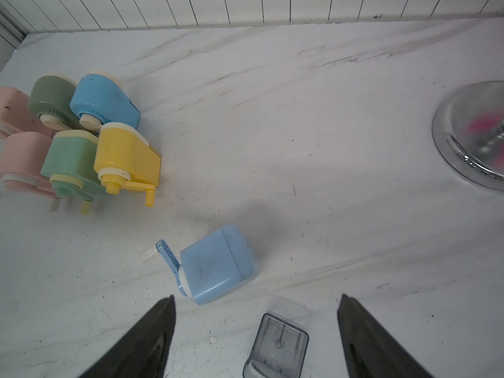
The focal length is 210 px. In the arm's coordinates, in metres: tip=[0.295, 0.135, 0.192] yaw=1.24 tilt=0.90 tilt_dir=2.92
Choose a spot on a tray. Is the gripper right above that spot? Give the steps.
Tray: pixel (277, 347)
Spot straight below the gripper: (277, 300)
Offset right in the picture ≈ -0.001 m
Offset up in the picture ≈ -0.045 m
Picture right, in the arm's axes = (cos(yaw), sin(yaw)) = (cos(1.24), sin(1.24)) = (0.325, 0.946)
Picture up, in the arm's axes = (-sin(yaw), cos(yaw)) = (-0.946, 0.325)
Move = offset right * picture right + offset up * picture up = -0.001 * (0.325, 0.946) + (-0.045) * (-0.946, 0.325) = (0.042, -0.016) m
New position = tip + move = (0.295, 0.135) + (0.042, -0.016) = (0.337, 0.119) m
Length of the move = sqrt(0.042^2 + (-0.016)^2) = 0.045 m
Lined up (within 0.02 m)? 0.045 >= 0.02, so no
